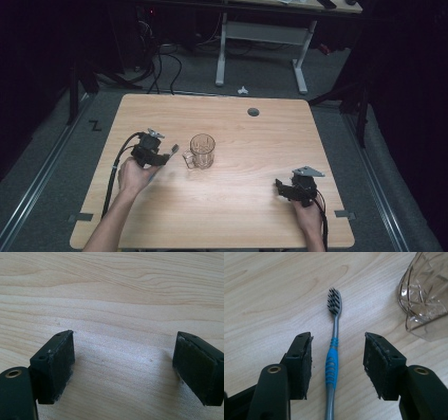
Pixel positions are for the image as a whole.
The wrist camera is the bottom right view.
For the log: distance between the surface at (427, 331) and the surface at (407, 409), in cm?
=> Straight line: 8.4 centimeters.
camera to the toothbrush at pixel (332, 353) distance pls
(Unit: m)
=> The camera is 0.148 meters from the toothbrush at pixel (332, 353).
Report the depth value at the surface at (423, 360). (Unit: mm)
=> Its depth is about 162 millimeters.
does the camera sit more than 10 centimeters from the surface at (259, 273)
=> Yes.
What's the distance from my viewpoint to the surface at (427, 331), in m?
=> I'd estimate 0.131 meters.
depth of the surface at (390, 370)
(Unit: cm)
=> Around 7.6 centimeters.
